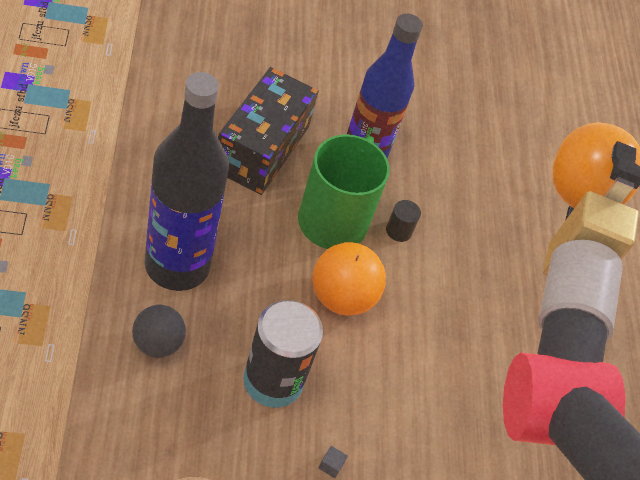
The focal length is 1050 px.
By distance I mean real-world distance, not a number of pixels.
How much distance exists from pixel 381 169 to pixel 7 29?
1.606 metres

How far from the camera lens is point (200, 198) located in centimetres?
104.7

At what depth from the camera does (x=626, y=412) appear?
1.204 meters

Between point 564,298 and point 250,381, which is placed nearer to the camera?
point 564,298

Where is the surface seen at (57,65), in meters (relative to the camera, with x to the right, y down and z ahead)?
(-0.625, -0.416, 2.494)

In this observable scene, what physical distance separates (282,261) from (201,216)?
184 millimetres

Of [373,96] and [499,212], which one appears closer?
[373,96]

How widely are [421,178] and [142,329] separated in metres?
0.440

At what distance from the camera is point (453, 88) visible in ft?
4.764

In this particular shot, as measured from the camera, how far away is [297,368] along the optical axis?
105.2cm

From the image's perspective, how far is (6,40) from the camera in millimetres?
2509

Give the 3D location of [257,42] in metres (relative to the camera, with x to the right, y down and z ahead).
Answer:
(-0.085, -0.270, 1.432)

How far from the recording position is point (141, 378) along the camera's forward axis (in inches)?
43.91

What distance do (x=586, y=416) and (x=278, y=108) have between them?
654mm

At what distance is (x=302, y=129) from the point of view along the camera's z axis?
1.326 m

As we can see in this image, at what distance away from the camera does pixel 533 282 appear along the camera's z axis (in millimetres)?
1286

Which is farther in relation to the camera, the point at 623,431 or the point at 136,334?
the point at 136,334
